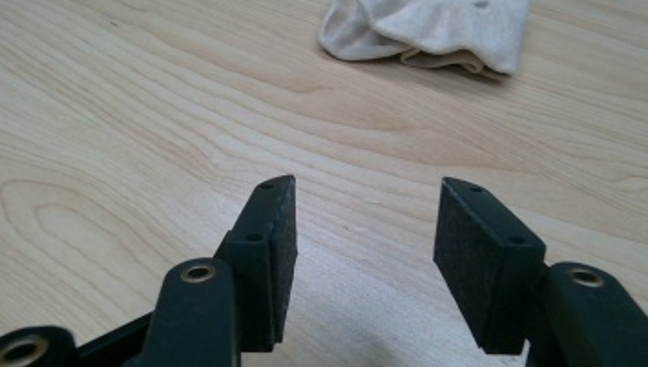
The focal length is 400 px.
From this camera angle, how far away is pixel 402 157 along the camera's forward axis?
18.0 cm

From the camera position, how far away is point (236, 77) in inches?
8.39

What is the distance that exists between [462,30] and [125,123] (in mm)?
173

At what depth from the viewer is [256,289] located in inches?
2.91

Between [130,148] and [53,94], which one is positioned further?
[53,94]

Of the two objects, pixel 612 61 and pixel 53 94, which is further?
pixel 612 61

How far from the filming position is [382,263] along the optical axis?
0.146 meters

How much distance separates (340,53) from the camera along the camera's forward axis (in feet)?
0.740

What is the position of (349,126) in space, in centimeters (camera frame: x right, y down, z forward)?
(1.2, -2.7, 19.2)

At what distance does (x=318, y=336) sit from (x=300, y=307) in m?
0.012

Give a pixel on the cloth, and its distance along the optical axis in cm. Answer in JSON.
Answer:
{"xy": [433, 17], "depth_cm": 21.1}

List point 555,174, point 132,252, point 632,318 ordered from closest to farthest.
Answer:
point 632,318
point 132,252
point 555,174

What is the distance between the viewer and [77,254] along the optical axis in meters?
0.145

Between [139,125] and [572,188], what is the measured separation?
199 millimetres

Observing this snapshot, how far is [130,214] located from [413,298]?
112mm

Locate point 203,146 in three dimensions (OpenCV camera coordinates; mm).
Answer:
(-54, -16, 181)

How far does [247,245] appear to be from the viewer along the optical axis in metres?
0.072

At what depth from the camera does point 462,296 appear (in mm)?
88
